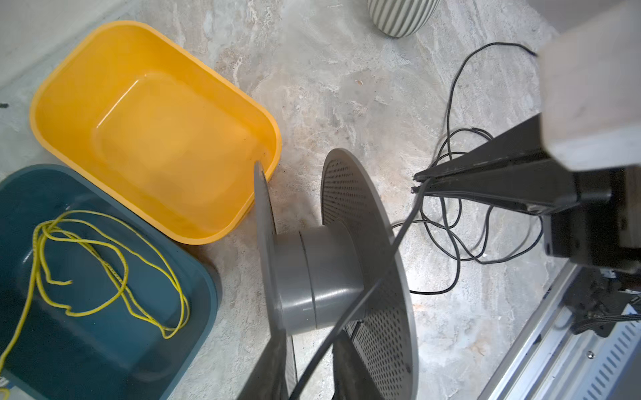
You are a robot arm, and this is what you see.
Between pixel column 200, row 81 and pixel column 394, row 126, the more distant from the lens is pixel column 394, row 126.
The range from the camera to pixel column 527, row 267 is 33.0 centimeters.
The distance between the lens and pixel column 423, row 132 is 34.2 centimeters.
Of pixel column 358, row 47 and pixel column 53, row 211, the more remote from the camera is pixel column 358, row 47.
